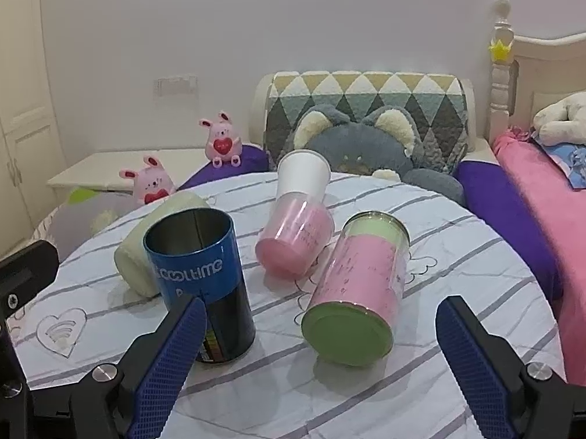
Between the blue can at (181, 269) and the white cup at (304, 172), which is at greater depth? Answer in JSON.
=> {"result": "white cup"}
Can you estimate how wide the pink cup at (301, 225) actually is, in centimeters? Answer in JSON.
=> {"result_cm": 6}
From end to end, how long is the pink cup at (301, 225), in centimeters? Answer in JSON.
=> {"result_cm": 8}
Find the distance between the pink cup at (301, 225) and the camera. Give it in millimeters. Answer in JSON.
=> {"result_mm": 347}
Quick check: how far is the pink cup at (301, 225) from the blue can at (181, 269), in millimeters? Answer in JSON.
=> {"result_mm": 154}
